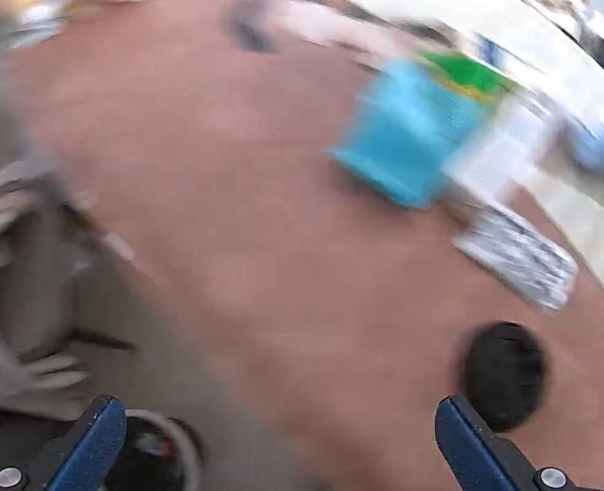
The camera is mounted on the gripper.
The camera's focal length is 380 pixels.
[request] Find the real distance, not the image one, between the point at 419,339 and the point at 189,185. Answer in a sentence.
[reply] Measured point to point, the point at 419,339 and the point at 189,185 are 22 cm apart.
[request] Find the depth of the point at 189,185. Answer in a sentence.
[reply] The picture puts the point at 189,185 at a depth of 30 cm.
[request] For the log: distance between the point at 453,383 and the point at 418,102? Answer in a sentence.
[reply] Taking depth into account, the point at 453,383 and the point at 418,102 are 23 cm apart.
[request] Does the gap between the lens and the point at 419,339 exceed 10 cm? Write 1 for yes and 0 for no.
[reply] 1
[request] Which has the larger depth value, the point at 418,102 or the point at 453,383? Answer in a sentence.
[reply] Ranking the point at 418,102 and the point at 453,383 by depth, the farther comes out as the point at 418,102.
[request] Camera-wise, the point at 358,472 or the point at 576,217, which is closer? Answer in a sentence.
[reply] Of the point at 358,472 and the point at 576,217, the camera is closer to the point at 358,472.
